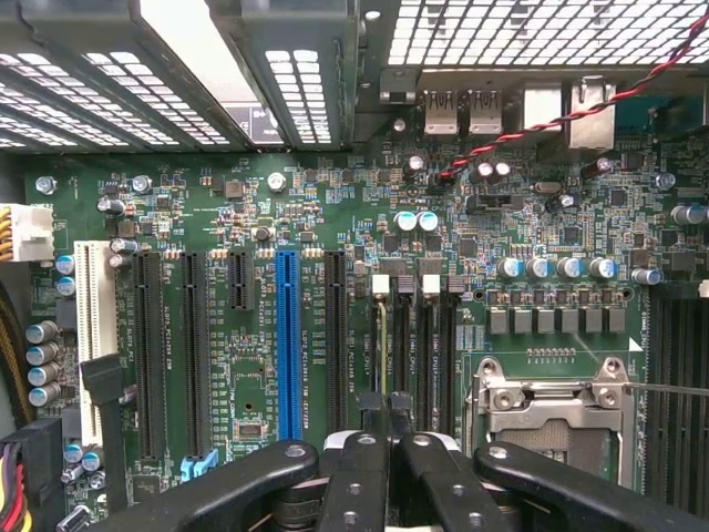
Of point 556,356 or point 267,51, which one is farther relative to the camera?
point 556,356

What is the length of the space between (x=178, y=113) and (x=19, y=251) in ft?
0.302

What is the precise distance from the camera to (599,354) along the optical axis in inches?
7.67

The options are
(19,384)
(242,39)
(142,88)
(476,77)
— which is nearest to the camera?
(242,39)

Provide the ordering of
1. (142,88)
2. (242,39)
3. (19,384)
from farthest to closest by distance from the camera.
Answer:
(19,384)
(142,88)
(242,39)

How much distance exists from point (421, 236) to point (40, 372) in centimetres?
17.5

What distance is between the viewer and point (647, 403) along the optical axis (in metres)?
0.197

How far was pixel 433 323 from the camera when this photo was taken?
0.629 feet

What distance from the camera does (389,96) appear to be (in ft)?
0.538

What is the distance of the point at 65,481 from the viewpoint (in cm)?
18.5

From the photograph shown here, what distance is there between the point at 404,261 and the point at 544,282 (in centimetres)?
6.3

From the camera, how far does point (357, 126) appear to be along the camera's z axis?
0.615 feet

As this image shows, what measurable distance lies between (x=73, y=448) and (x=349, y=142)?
0.177 meters

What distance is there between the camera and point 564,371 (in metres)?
0.195

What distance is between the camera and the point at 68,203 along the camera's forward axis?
7.47 inches

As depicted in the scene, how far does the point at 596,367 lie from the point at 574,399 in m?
0.018

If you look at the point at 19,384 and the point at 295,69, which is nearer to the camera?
the point at 295,69

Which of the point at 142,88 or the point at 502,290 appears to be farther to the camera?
the point at 502,290

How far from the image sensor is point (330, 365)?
191mm

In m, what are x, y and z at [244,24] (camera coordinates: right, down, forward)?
(-0.021, -0.048, 0.084)

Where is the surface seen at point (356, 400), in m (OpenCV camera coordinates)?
(0.001, 0.057, 0.194)

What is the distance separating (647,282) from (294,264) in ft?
0.503

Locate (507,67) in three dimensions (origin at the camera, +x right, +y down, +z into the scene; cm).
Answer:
(5.5, -7.3, 15.4)
